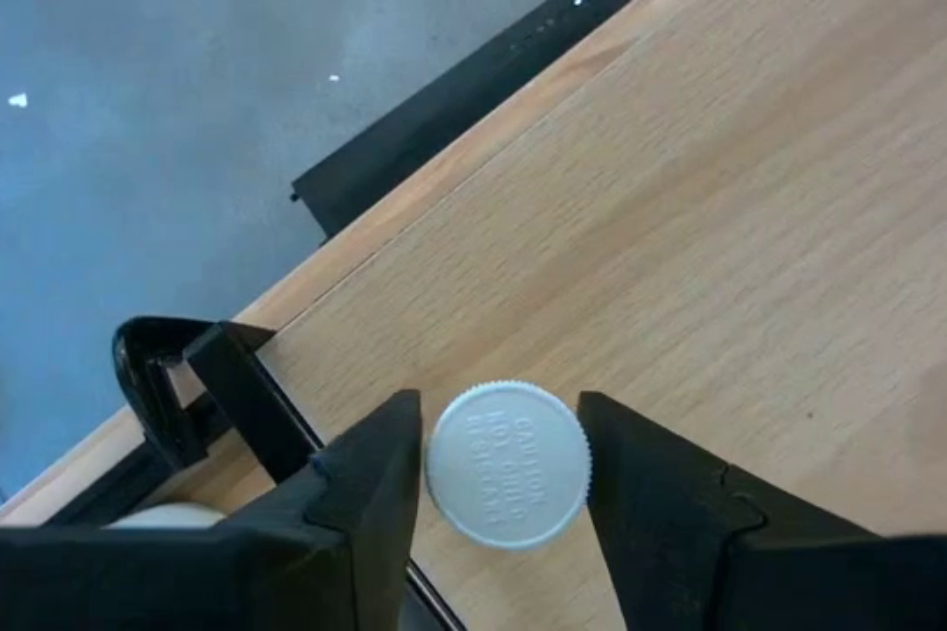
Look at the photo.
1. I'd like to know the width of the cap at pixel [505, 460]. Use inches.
1.0
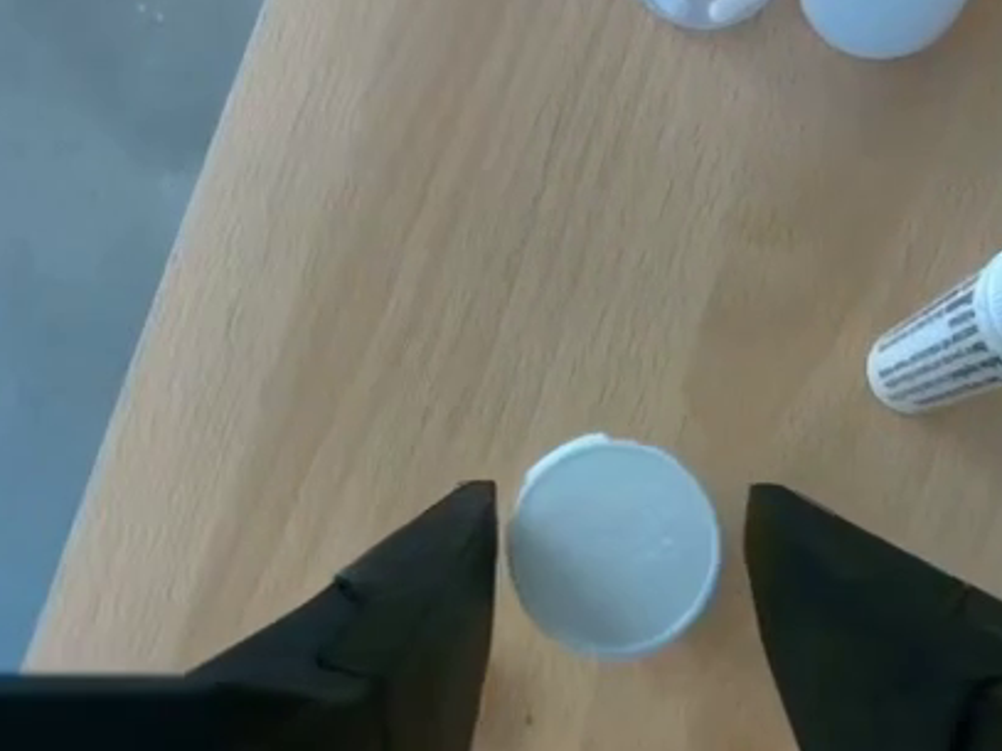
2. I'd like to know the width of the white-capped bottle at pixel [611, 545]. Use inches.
1.0
